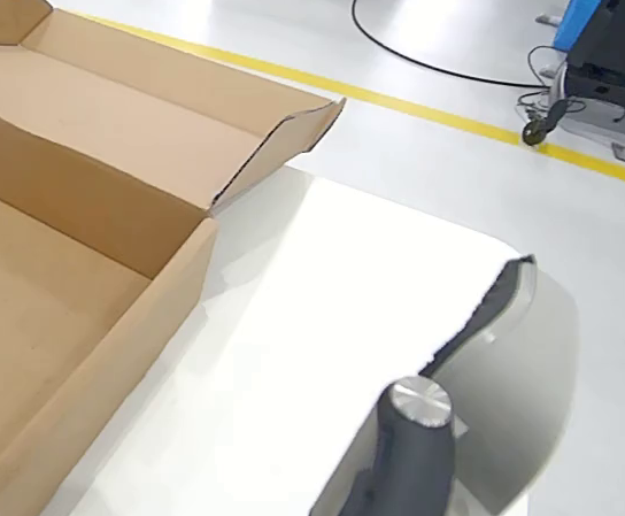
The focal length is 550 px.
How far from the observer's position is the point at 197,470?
0.837 feet

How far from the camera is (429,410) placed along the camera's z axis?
9.2 centimetres

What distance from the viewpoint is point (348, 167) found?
1.608m

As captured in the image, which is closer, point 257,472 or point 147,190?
point 257,472

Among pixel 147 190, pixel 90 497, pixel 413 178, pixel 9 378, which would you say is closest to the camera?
pixel 90 497

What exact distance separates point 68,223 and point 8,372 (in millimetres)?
109

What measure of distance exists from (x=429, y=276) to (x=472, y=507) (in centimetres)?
31.0

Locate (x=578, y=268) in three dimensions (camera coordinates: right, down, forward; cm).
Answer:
(61.6, 2.3, 152.2)

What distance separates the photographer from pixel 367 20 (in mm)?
2418

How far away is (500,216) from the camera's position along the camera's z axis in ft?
5.252

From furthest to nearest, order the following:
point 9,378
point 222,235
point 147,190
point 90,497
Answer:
point 222,235 > point 147,190 > point 9,378 > point 90,497

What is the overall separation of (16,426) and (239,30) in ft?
6.980

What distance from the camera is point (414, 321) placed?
36.8 cm

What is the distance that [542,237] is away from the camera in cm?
157.9

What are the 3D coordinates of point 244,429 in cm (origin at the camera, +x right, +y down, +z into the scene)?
(-3.5, 8.6, 27.8)

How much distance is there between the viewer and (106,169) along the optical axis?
0.971 feet

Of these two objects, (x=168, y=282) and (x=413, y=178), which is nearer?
(x=168, y=282)

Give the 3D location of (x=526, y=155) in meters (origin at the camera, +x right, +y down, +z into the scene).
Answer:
(0.621, -0.309, 1.864)

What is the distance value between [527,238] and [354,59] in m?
0.956

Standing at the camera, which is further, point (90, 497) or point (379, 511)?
point (90, 497)

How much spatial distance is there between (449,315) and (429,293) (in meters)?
0.019

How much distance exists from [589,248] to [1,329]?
1567 millimetres

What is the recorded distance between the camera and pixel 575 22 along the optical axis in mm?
2286
